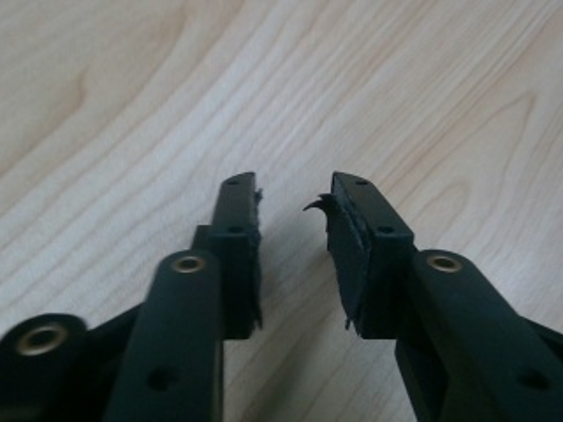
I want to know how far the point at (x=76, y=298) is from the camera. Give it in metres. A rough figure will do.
About 0.11 m from the camera.

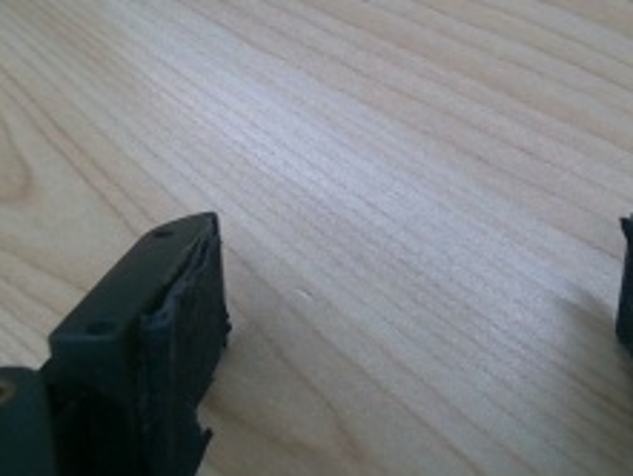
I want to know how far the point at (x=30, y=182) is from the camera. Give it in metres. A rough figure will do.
About 0.13 m from the camera.

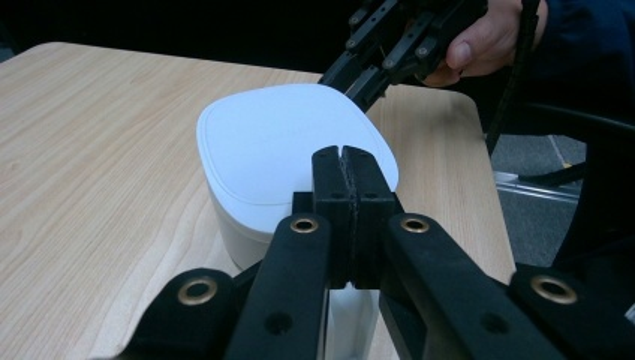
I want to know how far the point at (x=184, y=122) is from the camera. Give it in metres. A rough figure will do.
About 0.34 m from the camera.

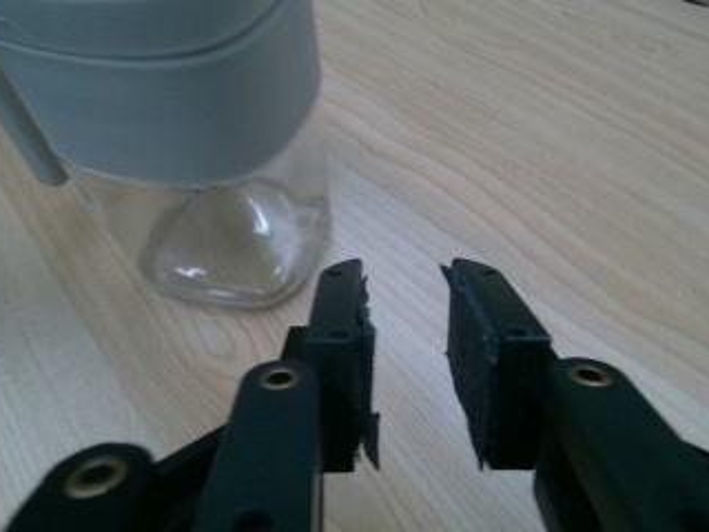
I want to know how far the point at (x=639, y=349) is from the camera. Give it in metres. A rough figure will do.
About 0.18 m from the camera.

